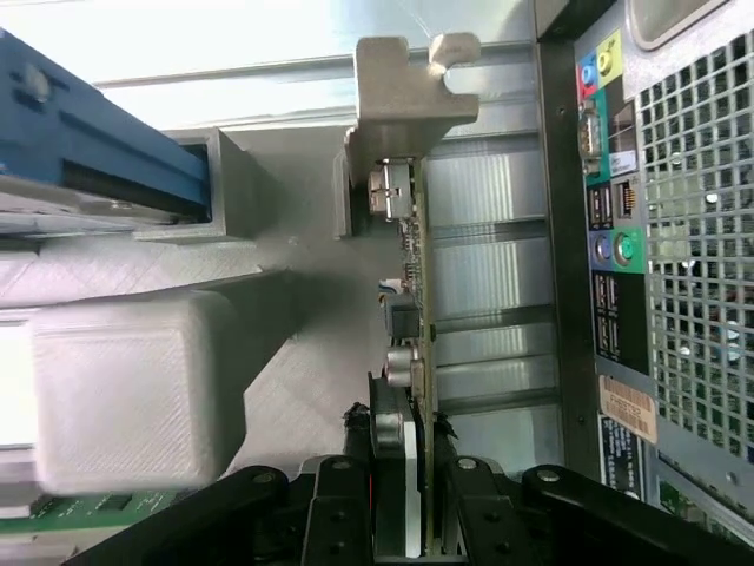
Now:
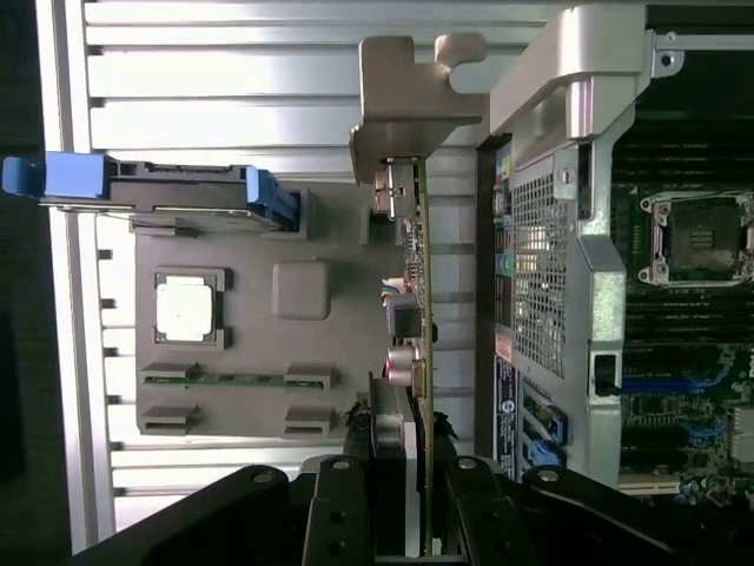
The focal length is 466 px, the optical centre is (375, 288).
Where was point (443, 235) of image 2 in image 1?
[482, 207]
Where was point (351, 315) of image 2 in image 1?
[335, 365]
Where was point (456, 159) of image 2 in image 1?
[499, 71]
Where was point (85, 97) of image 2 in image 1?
out of view
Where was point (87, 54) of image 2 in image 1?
out of view
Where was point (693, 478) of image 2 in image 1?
out of view
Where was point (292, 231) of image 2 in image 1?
[201, 222]
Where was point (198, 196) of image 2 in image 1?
out of view
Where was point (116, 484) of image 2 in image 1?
out of view
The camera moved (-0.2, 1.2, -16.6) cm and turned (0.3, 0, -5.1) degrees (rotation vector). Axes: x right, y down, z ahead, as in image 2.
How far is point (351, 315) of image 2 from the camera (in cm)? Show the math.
Same point in image 1: (335, 365)
Lens distortion: small
Without the rotation = (335, 365) rotated by (-0.3, 0, 5.1) degrees = (328, 364)
Parallax in y = 364 - 315 = 49 px
Pixels from centre = 364 - 288 = 76 px
Depth = (focal length × move down - pixels from centre × move ahead) / parallax = (466 × 1.2 - 76 × (-16.6)) / 49 = (559.2 - (-1261.6)) / 49 = 1820.8 / 49 = 37.2 cm
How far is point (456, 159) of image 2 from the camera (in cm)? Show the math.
Same point in image 1: (499, 71)
Lens distortion: small
Without the rotation = (499, 71) rotated by (-0.3, 0, 5.1) degrees = (517, 86)
Parallax in y = 86 - 159 = -73 px
Pixels from centre = 86 - 288 = -202 px
Depth = (focal length × move down - pixels from centre × move ahead) / parallax = (466 × 1.2 - (-202) × (-16.6)) / (-73) = (559.2 - 3353.2) / (-73) = -2794 / (-73) = 38.3 cm
